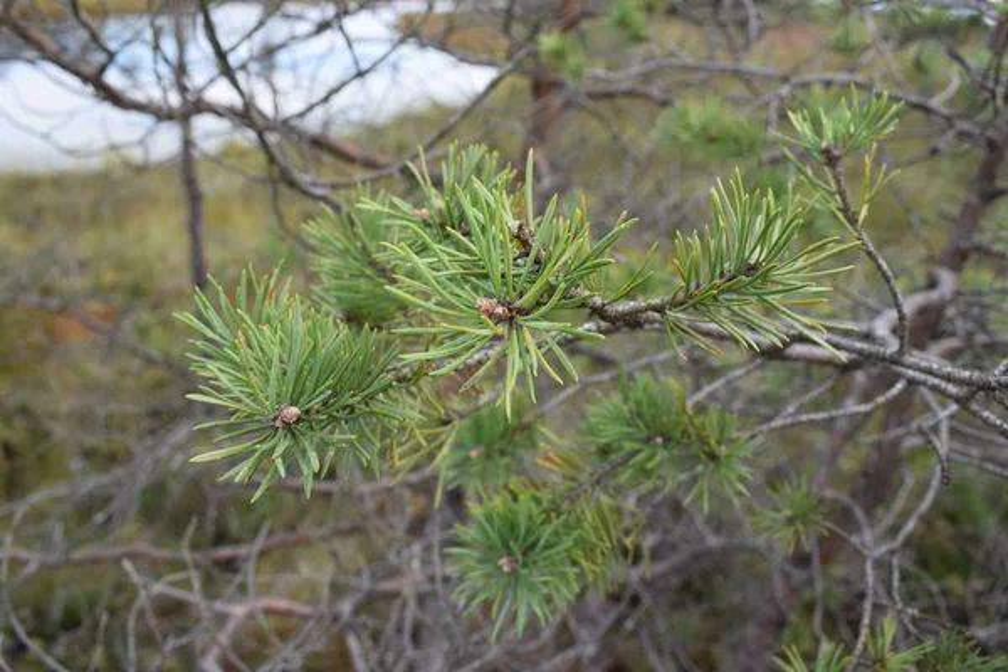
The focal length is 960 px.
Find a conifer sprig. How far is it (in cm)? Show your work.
Pixel: (499, 283)
Opposite edges: (399, 330), (630, 222)
Span in the image = √((630 - 399)² + (330 - 222)²) = 255 px
Real span ≈ 7.5 cm
Distance = focal length · real span / span in the image = 960 · 7.5 / 255 = 28.2 cm
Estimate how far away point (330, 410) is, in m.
0.314
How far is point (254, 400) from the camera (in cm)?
30.3
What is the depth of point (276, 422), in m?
0.298
